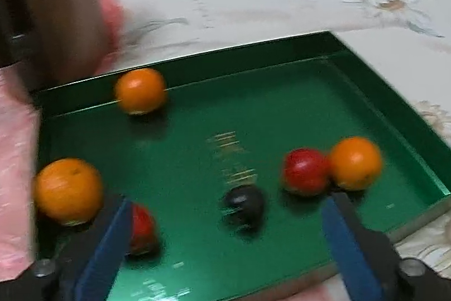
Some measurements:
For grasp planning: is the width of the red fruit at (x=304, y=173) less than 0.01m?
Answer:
No.
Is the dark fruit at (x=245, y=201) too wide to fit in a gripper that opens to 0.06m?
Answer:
No.
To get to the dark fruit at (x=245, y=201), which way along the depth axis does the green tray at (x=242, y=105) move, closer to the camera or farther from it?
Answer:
Closer.
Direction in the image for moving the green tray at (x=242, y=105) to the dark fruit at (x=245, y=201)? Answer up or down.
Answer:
Down.
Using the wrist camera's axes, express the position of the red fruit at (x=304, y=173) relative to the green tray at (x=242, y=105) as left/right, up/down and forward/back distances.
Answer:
Right: 0.04m, then down: 0.05m, then back: 0.09m.
